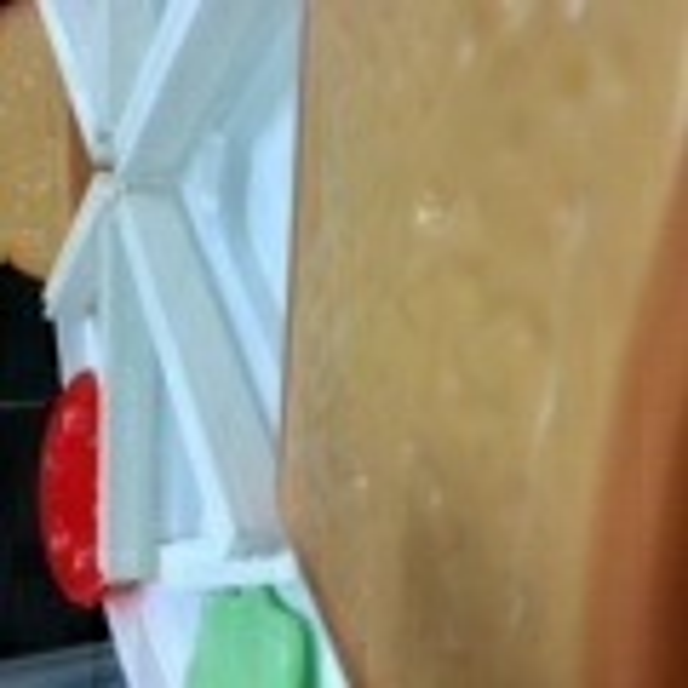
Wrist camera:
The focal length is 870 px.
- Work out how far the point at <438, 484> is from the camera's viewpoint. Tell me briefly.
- It's roughly 6.3cm from the lens.
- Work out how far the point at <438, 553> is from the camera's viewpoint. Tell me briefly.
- It's roughly 6.3cm from the lens.
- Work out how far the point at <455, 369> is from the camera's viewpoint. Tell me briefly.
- It's roughly 6.0cm from the lens.
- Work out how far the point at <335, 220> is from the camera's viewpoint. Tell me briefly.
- It's roughly 8.8cm from the lens.
